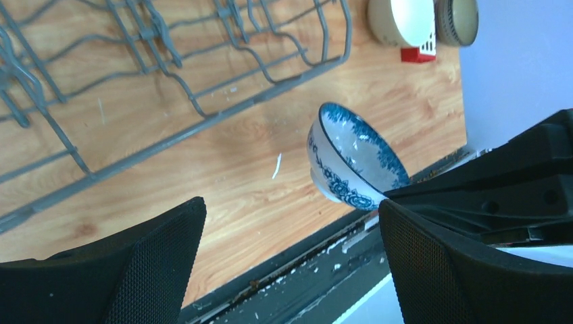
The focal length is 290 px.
<question>what's the forward distance to the blue-and-white rose-patterned bowl near x=340, y=136 from the fingertips along the gripper's pointing direction
I need it in centimeters.</question>
<answer>about 14.2 cm</answer>
<question>Tell me if the tool tip is pointed at the blue-and-white rose-patterned bowl near x=340, y=136 with no more than 5 cm of miss.</question>
<answer>nope</answer>
